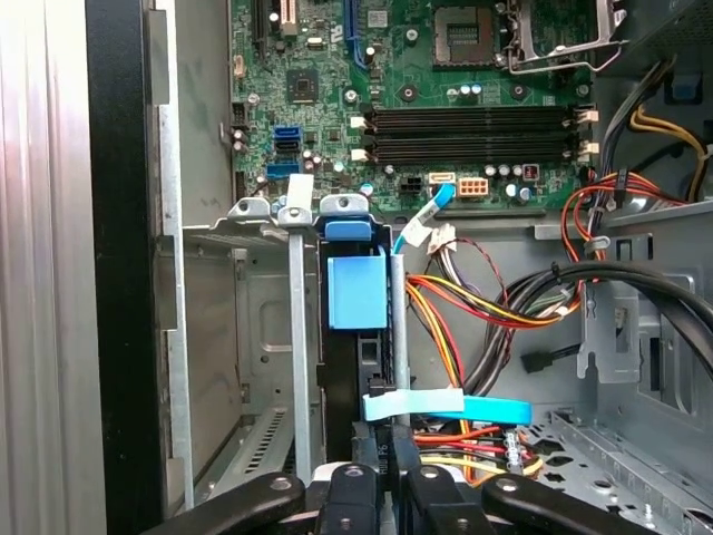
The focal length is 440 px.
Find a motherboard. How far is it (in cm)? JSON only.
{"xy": [392, 99], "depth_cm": 29.8}
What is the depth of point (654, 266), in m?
0.24
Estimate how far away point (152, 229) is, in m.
0.14
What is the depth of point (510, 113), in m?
0.29
